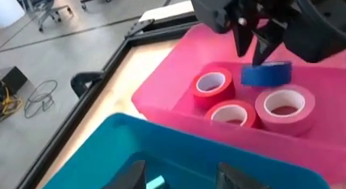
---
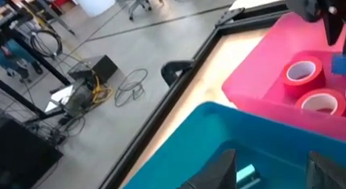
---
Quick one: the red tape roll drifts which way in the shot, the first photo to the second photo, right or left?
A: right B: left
A
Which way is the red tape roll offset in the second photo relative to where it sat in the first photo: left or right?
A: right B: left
A
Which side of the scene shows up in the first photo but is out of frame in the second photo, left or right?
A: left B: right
B
